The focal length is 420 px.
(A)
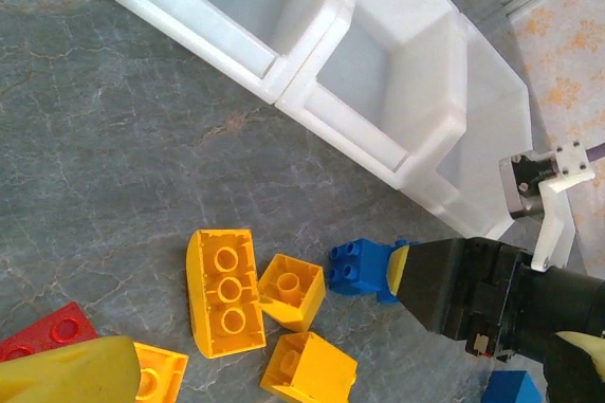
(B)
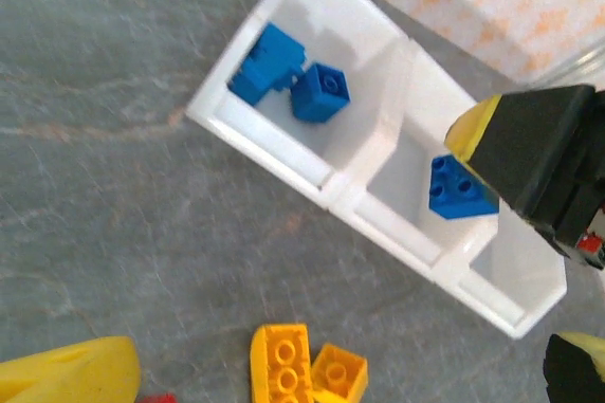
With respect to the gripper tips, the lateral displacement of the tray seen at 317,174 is 1.6 centimeters left.
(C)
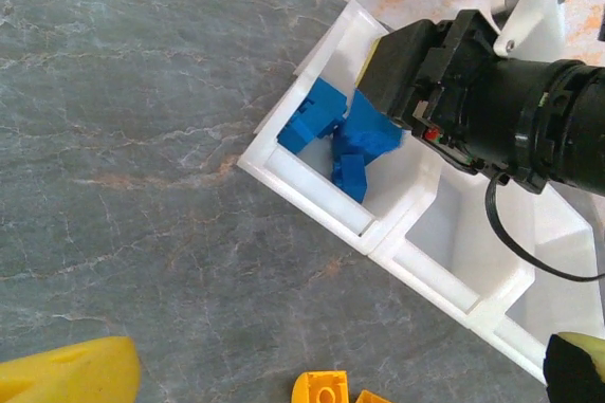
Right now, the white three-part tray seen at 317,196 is 21.2 centimeters from the gripper tips.
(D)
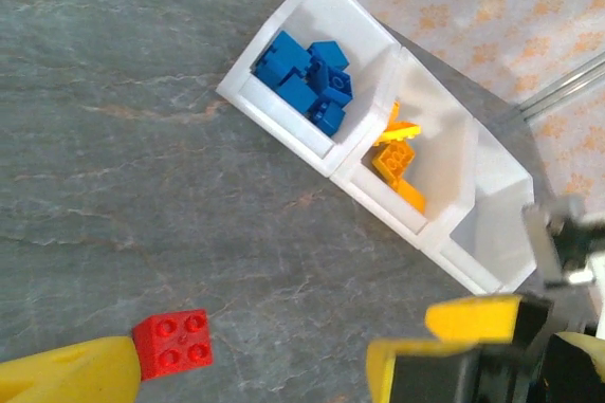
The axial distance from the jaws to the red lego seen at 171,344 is 9.8 centimeters.
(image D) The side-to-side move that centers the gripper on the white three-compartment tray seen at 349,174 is 0.9 centimeters right.
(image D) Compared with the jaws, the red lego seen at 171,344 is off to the left.
